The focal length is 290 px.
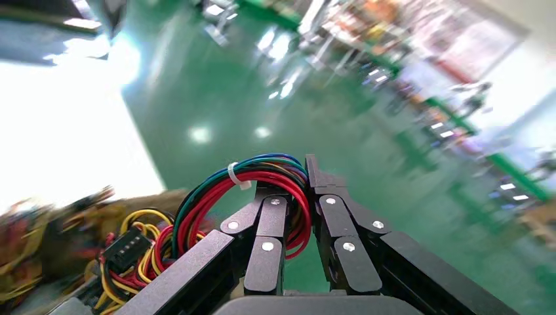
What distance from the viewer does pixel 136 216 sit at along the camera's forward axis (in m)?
0.358

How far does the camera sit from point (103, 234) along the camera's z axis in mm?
327

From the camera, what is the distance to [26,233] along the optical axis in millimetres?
277

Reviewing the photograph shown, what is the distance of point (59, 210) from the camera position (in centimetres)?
30.4

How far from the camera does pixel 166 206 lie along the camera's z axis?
403 mm

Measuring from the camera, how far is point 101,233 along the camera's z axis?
0.325 meters
